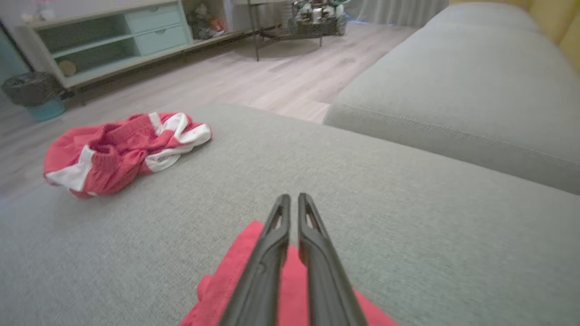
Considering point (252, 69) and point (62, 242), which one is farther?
point (252, 69)

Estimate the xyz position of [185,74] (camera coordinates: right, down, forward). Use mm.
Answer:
(-858, -733, 1851)

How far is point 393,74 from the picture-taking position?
586mm

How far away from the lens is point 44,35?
137.5cm

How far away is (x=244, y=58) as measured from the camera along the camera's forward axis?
2.05m

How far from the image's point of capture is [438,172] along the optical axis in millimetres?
267

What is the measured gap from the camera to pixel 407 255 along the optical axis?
18.8 cm

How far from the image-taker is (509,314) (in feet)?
0.49

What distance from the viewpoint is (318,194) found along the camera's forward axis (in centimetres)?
24.7

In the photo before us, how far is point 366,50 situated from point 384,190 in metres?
2.11

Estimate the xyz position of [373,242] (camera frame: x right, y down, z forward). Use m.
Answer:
(0.074, 0.071, 0.200)

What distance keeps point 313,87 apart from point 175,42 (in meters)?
1.28

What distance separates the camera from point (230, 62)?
1.99m

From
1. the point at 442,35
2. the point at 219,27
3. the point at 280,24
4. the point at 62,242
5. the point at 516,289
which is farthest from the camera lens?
the point at 280,24

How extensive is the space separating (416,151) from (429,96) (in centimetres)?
24.2

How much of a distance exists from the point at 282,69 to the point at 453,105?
1.51 metres

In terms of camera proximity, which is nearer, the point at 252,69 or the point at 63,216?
the point at 63,216
